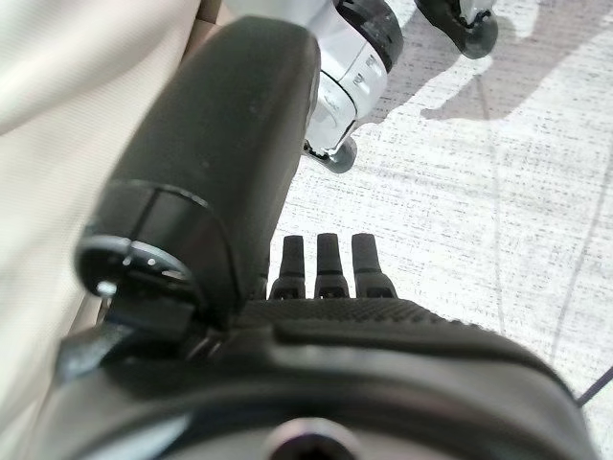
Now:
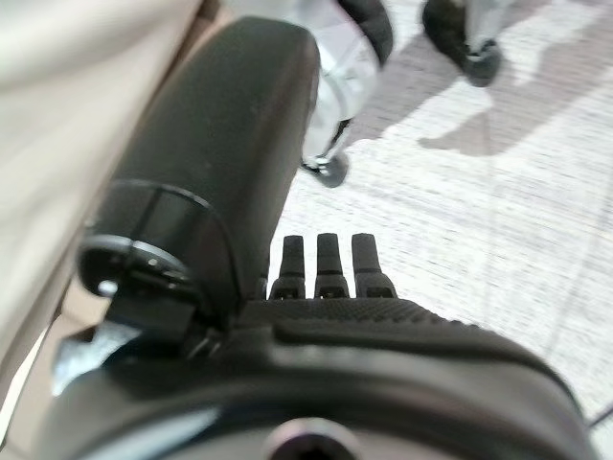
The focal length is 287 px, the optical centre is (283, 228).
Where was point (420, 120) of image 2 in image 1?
[423, 96]
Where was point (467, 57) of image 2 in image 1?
[464, 29]
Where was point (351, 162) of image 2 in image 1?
[359, 145]
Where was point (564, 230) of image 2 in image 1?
[573, 192]
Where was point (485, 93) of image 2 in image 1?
[484, 63]
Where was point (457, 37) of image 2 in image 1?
[452, 10]
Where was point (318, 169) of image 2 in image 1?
[327, 155]
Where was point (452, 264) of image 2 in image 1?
[465, 235]
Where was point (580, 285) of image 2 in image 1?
[592, 244]
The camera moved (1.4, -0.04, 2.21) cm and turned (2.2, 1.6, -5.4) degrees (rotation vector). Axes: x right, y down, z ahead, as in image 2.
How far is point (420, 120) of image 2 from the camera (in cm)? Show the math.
Match in image 1: (423, 96)
Lens distortion: small
Without the rotation = (423, 96) rotated by (-2.2, -1.6, 5.4) degrees = (422, 124)
Disparity in y = 124 - 120 = 4 px, too small to triangulate
Depth by eye ≈ 53.2 cm
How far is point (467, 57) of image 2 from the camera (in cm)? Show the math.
Match in image 1: (464, 29)
Lens distortion: small
Without the rotation = (464, 29) rotated by (-2.2, -1.6, 5.4) degrees = (465, 65)
Disparity in y = 65 - 57 = 8 px, too small to triangulate
Depth by eye ≈ 46.5 cm
